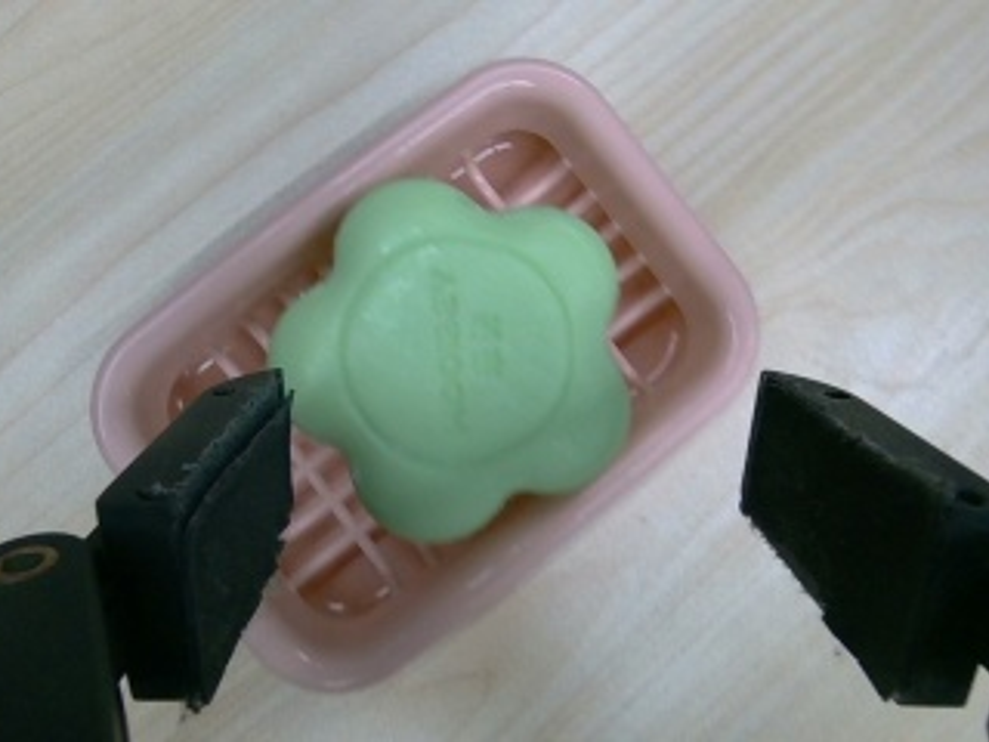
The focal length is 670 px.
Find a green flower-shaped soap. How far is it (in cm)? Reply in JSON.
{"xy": [440, 350], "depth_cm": 11.3}
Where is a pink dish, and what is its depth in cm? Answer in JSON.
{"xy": [520, 137], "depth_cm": 15.1}
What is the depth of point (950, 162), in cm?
17.2
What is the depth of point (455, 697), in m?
0.161
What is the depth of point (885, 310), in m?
0.170
